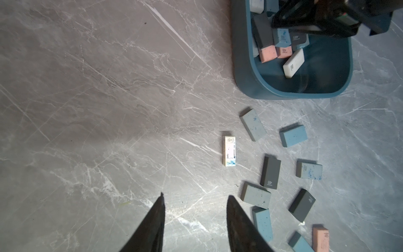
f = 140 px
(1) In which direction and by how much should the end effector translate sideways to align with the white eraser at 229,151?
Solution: Roughly 4.9 cm right for the white eraser at 229,151.
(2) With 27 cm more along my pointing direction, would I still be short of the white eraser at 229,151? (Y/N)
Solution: N
